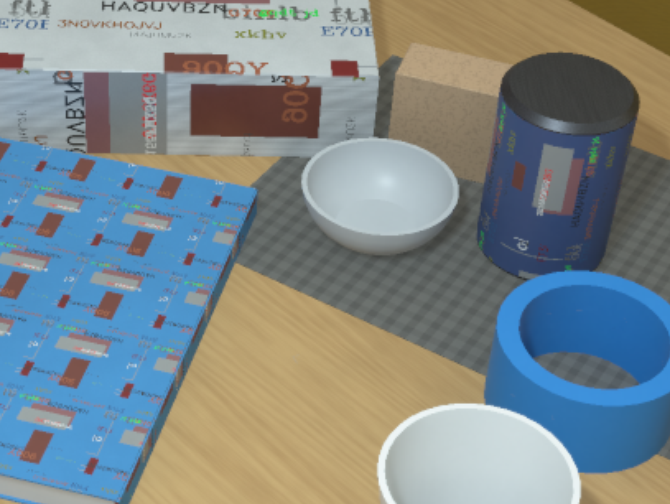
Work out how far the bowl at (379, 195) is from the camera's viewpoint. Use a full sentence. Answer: The distance between the camera and the bowl at (379, 195) comes out to 37.7 inches.
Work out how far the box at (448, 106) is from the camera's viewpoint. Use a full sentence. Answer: The distance between the camera and the box at (448, 106) comes out to 37.6 inches.
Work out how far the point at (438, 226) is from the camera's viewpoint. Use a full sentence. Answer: The distance between the camera and the point at (438, 226) comes out to 35.5 inches.
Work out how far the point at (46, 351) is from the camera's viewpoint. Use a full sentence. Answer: The distance between the camera and the point at (46, 351) comes out to 32.4 inches.
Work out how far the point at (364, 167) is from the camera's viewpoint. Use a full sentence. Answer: The distance between the camera and the point at (364, 167) comes out to 37.7 inches.
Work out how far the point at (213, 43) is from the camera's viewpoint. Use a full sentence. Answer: The distance between the camera and the point at (213, 43) comes out to 38.2 inches.
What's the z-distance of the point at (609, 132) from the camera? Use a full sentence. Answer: The depth of the point at (609, 132) is 33.5 inches.
